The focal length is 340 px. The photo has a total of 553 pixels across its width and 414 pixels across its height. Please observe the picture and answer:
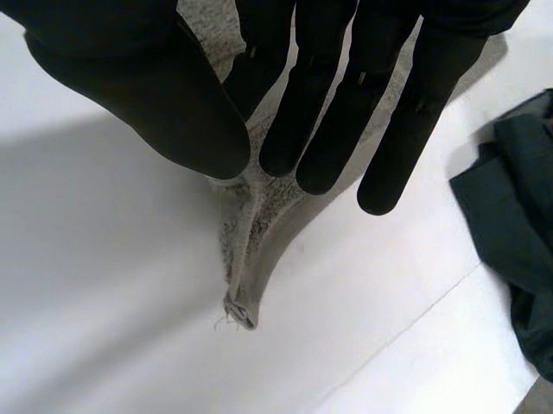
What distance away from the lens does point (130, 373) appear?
0.16 meters

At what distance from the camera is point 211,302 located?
0.586 feet

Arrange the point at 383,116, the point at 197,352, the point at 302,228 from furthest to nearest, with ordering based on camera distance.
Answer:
1. the point at 383,116
2. the point at 302,228
3. the point at 197,352

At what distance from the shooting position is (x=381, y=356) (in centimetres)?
22.7

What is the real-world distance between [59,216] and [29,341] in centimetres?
5.4

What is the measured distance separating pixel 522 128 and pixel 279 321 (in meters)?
0.24

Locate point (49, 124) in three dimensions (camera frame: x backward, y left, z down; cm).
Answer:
(-15.4, 10.2, -3.7)

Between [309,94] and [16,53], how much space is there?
13.4 centimetres

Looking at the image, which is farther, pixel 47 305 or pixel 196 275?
pixel 196 275

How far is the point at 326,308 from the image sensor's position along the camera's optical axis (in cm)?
21.2

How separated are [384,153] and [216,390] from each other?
14.3 centimetres

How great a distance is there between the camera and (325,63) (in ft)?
0.42

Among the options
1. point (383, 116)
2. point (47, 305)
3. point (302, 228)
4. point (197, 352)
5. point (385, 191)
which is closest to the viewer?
point (385, 191)

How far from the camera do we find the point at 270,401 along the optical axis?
0.613ft

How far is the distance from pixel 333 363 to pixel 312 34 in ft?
0.60

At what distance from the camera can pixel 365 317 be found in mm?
225

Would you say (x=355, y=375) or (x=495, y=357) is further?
(x=495, y=357)

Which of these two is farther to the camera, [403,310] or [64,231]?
[403,310]

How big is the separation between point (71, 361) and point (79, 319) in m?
0.02

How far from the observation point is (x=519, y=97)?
35.6 cm

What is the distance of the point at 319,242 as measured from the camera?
8.47 inches

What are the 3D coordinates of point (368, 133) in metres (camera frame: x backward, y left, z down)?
(-0.246, -0.069, -0.051)

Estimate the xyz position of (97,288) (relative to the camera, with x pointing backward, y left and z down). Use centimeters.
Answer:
(-15.5, 8.1, 3.9)
